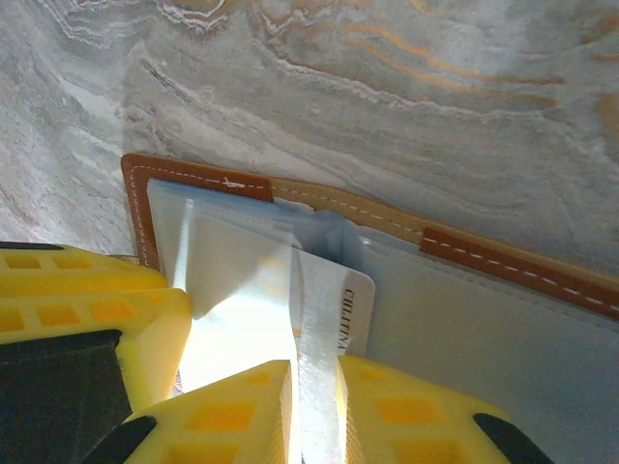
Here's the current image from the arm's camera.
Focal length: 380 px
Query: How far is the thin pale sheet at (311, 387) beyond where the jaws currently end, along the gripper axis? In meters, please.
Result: 0.006 m.
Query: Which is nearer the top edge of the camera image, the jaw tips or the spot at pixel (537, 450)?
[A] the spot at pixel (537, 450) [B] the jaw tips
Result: B
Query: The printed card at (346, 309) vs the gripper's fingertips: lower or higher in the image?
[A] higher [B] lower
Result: A
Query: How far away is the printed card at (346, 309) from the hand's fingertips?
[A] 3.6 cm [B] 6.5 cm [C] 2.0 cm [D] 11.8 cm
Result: C
